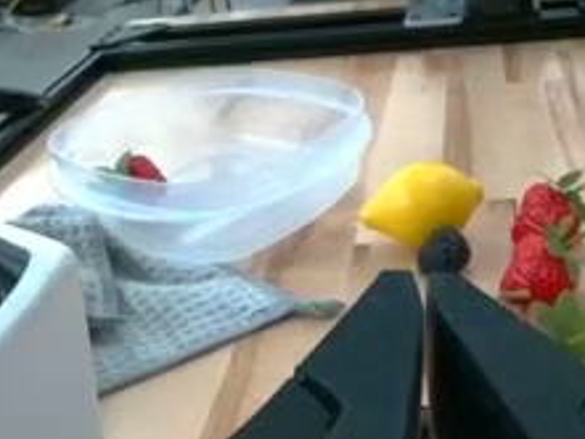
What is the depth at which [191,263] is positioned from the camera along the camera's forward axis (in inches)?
17.67

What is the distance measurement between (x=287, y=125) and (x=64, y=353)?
421 millimetres

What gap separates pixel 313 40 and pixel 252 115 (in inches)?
6.33

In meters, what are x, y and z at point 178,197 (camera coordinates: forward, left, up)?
(0.443, 0.057, 0.012)

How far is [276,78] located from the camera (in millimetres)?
682

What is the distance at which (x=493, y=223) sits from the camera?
0.462m

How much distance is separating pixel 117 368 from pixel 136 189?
99 mm

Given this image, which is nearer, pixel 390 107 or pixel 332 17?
pixel 390 107

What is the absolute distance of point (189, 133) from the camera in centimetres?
63.5

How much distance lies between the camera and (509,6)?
0.730 meters

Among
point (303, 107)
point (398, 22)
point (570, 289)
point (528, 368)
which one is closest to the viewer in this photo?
point (528, 368)

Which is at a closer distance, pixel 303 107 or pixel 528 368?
pixel 528 368

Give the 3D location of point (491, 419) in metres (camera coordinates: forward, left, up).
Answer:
(0.074, -0.017, -0.017)

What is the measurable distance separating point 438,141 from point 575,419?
0.516 m

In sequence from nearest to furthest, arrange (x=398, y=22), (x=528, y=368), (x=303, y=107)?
(x=528, y=368) → (x=303, y=107) → (x=398, y=22)

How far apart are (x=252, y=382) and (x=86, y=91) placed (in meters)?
0.465

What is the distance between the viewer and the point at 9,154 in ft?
2.088

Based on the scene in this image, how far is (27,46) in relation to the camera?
3.766m

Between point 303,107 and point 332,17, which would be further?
point 332,17

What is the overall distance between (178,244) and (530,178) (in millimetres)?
214

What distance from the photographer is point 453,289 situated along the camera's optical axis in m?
0.099

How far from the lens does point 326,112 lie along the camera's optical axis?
608 millimetres

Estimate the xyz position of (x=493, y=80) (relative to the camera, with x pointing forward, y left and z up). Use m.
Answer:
(0.657, -0.158, 0.109)
